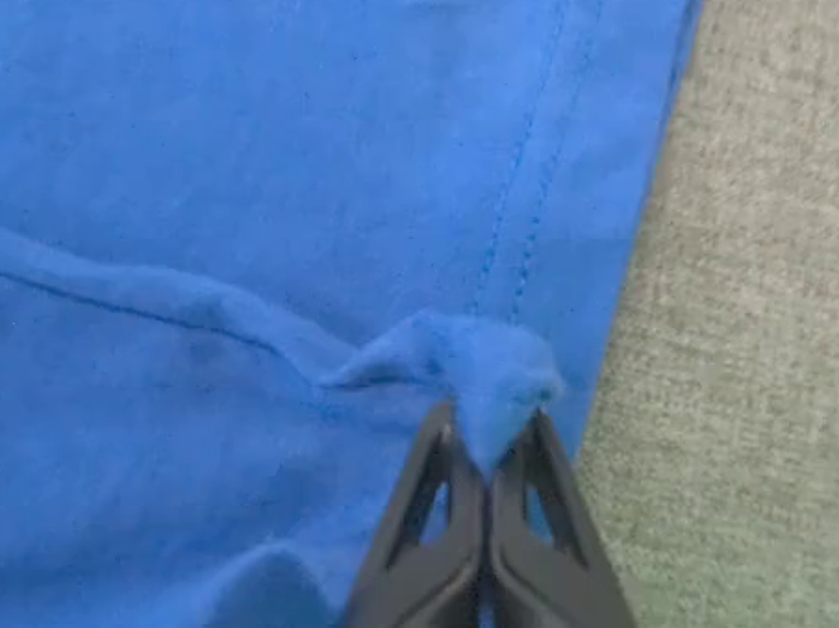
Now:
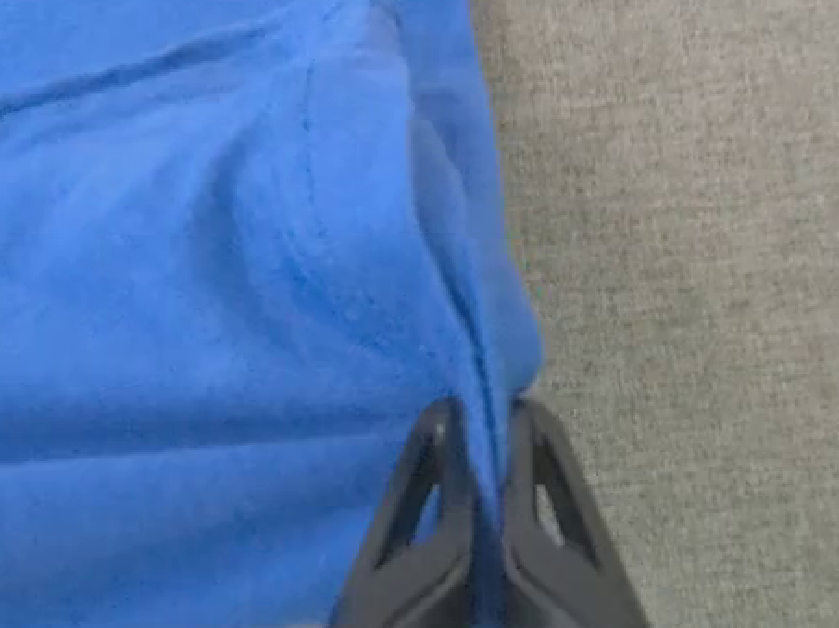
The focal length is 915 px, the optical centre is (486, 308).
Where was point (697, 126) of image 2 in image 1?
out of view
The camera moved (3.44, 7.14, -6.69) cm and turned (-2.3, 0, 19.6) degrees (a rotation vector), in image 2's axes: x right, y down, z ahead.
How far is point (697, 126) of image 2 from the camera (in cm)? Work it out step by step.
In image 1: out of view, so can't triangulate
Depth ≈ 17.7 cm
